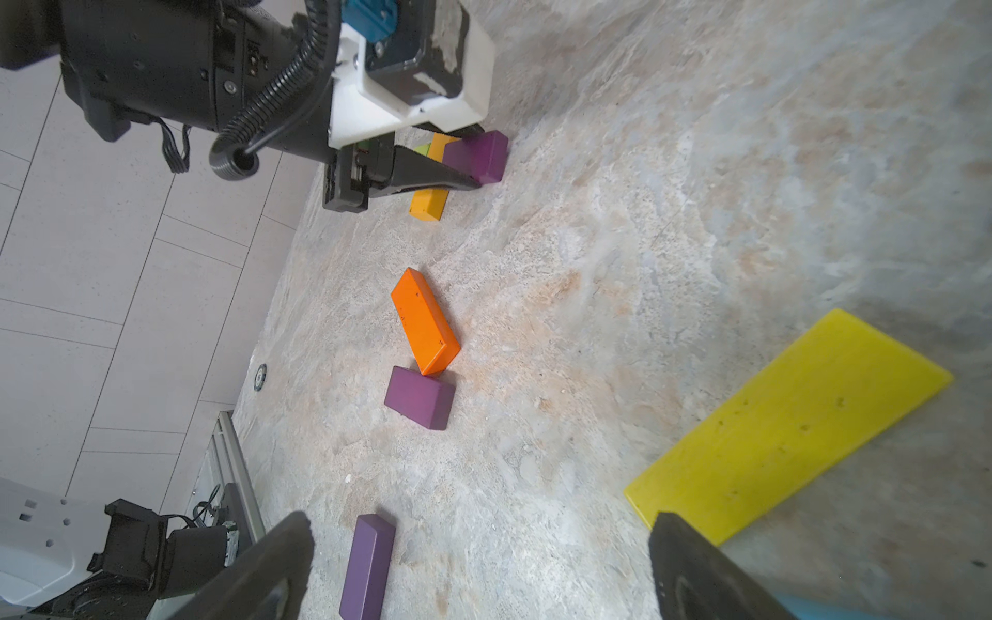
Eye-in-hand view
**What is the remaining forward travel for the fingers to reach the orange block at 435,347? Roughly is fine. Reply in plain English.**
In the gripper's forward direction, the gap from the tips to the orange block at 435,347 measures 15 cm.

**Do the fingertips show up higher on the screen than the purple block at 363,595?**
Yes.

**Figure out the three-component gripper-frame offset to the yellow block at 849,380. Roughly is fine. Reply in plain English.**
To land the fingertips on the yellow block at 849,380, translate the gripper 11 cm right, 3 cm up and 2 cm forward.

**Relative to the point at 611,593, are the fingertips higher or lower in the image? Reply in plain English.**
In the image, the fingertips appear higher than the point at 611,593.

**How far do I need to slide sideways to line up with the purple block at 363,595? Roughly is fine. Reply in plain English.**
Seen from the wrist camera, the purple block at 363,595 is offset from the fingertips by 8 cm left.

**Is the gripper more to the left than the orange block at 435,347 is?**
no

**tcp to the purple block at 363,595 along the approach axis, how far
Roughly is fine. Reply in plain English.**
Moving straight along its axis, the tool tip reaches the level of the purple block at 363,595 after 7 cm.

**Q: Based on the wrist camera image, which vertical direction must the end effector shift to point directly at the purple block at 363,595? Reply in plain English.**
In the camera picture, the jaws need to travel toward the purple block at 363,595 by going down.

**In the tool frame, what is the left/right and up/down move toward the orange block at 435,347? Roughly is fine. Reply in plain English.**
In the gripper's frame, pointing the fingers straight at the orange block at 435,347 calls for a shift of 3 cm left and 3 cm down.

